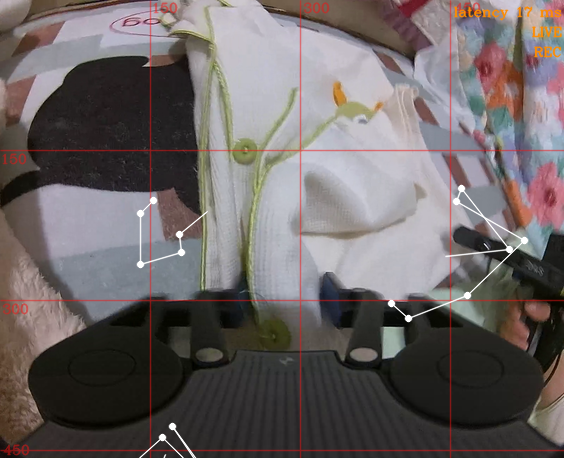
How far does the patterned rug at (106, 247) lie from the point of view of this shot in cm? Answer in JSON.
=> {"answer_cm": 12.2}
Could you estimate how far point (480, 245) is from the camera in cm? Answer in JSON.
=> {"answer_cm": 22.0}
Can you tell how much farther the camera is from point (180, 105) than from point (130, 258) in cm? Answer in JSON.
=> {"answer_cm": 6.0}
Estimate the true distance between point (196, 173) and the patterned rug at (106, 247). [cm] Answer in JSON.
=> {"answer_cm": 7.6}
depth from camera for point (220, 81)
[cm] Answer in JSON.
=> {"answer_cm": 15.4}
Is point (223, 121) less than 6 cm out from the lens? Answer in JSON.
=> {"answer": false}
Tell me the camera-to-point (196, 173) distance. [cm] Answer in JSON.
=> {"answer_cm": 16.7}
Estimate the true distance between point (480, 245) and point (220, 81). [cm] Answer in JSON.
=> {"answer_cm": 28.5}
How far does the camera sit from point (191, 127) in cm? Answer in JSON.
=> {"answer_cm": 18.2}
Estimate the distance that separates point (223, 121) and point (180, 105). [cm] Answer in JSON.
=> {"answer_cm": 6.6}
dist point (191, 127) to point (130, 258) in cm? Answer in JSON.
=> {"answer_cm": 10.8}
